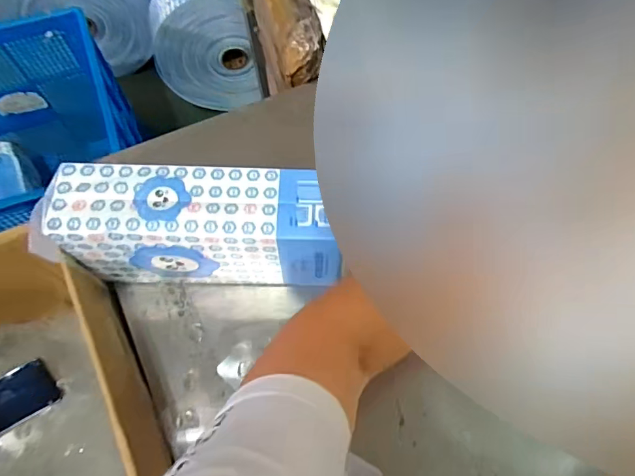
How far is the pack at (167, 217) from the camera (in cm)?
58.8
